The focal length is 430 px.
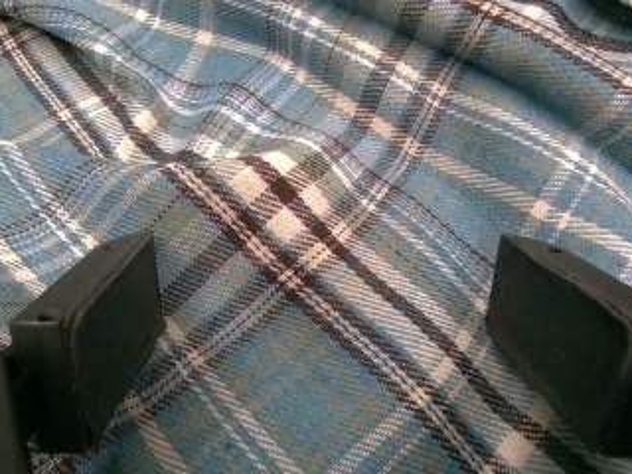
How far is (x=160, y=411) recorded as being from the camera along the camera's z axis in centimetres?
8.7

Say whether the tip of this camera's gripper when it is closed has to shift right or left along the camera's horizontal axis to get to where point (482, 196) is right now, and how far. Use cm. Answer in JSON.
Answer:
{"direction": "right", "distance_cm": 4.0}

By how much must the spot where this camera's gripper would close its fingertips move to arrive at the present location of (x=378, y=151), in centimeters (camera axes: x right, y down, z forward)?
(1.5, -3.1, 0.7)

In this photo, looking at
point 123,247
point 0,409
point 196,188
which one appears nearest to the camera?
point 0,409

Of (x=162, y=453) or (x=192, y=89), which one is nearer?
(x=162, y=453)

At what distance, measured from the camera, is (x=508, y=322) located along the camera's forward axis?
84 mm

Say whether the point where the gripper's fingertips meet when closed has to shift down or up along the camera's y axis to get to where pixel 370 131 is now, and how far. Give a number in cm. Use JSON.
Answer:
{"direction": "up", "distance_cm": 3.8}

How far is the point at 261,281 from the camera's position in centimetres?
10.0

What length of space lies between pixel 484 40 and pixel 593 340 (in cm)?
8.1

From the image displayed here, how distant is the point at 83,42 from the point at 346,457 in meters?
0.133

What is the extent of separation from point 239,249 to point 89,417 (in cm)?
5.0

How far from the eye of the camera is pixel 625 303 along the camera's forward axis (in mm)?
66

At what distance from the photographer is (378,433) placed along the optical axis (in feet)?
0.286

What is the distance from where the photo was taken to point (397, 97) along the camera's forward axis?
0.121m

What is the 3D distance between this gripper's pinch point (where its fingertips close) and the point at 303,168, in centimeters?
2.6

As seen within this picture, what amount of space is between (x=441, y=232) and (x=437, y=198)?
0.010 m

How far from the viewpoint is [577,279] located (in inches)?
2.83

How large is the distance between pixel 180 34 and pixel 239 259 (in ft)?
0.270

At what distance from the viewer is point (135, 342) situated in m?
0.075

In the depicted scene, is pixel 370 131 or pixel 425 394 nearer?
pixel 425 394

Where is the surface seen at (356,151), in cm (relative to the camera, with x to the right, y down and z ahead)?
(1.1, -2.4, 12.0)

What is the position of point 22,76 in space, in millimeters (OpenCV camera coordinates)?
(-92, -50, 127)

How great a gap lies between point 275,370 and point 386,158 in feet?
0.209

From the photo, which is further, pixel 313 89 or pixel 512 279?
pixel 313 89

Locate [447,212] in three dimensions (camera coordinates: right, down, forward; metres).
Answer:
(0.033, -0.006, 0.111)

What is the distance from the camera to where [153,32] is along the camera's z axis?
0.448 ft

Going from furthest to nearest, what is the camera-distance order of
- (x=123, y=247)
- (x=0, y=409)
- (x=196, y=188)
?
(x=196, y=188) → (x=123, y=247) → (x=0, y=409)
